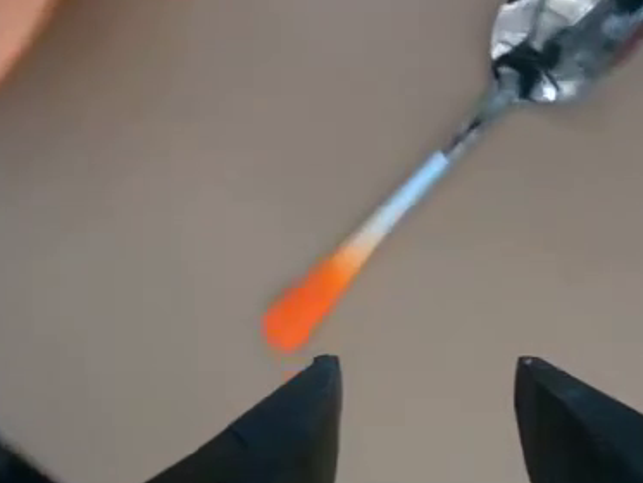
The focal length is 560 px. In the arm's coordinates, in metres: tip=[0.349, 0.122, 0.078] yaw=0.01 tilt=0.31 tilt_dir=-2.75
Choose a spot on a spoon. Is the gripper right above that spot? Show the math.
Spoon: pixel (426, 183)
Going straight down, the gripper lands at: (495, 241)
Error right in the picture ≈ -0.022 m
Error up in the picture ≈ 0.018 m
Picture right, in the arm's axes = (cos(yaw), sin(yaw)) = (cos(0.01), sin(0.01)) = (1.000, 0.010)
Picture up, in the arm's axes = (-sin(yaw), cos(yaw)) = (-0.010, 1.000)
Move = error right × picture right + error up × picture up = -0.022 × (1.000, 0.010) + 0.018 × (-0.010, 1.000) = (-0.022, 0.018) m
Target = tip + move = (0.349, 0.122) + (-0.022, 0.018) = (0.327, 0.140) m
Length of the move = √((-0.022)² + 0.018²) = 0.028 m
Lined up (within 0.02 m)? 0.028 ≥ 0.02, so no
